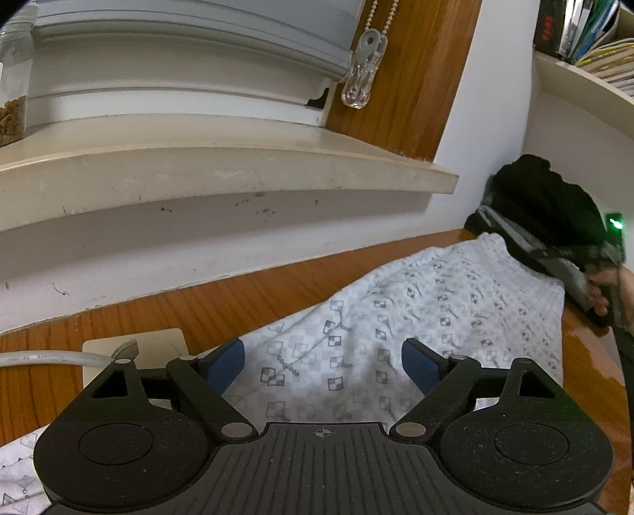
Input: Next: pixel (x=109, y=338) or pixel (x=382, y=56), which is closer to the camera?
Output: Pixel (x=109, y=338).
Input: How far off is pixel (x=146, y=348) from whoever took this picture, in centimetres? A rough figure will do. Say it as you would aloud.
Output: Fifteen centimetres.
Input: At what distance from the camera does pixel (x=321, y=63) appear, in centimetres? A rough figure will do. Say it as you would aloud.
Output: Twenty-four centimetres.
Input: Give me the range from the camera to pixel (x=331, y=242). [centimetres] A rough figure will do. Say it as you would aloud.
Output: Twenty-nine centimetres.
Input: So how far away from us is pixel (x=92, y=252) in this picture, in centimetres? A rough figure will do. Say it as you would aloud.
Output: Fourteen centimetres.
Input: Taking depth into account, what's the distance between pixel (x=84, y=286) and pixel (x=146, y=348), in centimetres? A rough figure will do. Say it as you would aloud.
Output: Six centimetres.
